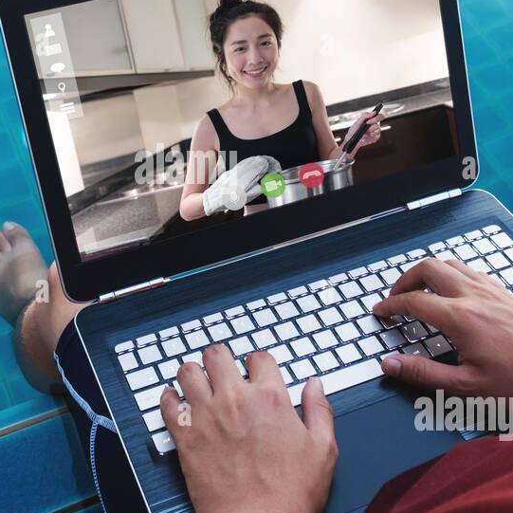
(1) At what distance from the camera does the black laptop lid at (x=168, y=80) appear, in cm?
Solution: 88 cm.
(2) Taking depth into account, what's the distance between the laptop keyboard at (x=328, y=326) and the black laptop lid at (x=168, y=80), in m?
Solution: 0.24 m.
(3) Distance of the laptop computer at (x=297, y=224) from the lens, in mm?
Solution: 897 mm.
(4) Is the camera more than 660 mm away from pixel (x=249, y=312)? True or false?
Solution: True.
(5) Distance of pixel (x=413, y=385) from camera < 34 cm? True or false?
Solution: False.
